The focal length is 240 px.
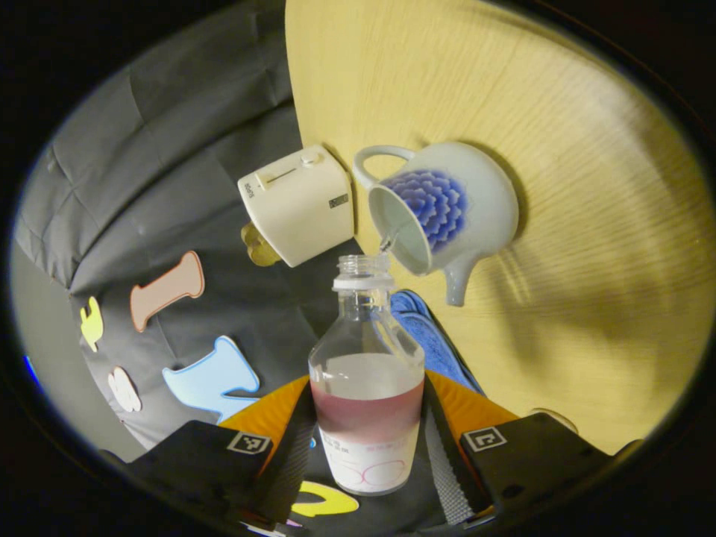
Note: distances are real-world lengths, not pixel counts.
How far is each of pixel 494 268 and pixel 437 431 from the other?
161mm

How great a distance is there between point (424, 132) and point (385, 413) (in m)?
0.21

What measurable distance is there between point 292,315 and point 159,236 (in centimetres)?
52.8

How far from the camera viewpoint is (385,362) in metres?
0.10

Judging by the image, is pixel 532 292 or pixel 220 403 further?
pixel 220 403

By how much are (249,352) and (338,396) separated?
1.508 ft

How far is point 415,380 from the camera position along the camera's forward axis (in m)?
0.10

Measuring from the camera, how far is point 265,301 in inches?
19.70

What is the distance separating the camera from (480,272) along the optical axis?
206mm

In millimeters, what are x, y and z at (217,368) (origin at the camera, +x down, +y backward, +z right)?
(267, -450, -337)

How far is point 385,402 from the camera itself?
0.10m

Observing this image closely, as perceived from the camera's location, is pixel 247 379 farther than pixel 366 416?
Yes

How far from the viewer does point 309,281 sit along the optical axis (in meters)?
0.52

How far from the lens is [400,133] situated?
0.18m

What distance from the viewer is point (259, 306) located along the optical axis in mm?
496

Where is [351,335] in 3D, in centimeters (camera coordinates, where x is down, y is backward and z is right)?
(3.7, -11.1, -0.3)

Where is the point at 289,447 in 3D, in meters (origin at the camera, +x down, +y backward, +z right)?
(0.081, -0.066, -0.028)

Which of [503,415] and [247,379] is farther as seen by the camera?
[247,379]

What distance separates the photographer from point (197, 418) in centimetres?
40.9

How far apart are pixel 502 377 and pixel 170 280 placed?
30.56 inches

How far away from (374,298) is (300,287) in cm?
42.3

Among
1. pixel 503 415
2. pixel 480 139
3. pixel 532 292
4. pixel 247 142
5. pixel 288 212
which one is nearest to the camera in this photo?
pixel 503 415

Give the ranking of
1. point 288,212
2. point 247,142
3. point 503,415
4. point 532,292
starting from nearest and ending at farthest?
point 503,415
point 532,292
point 288,212
point 247,142
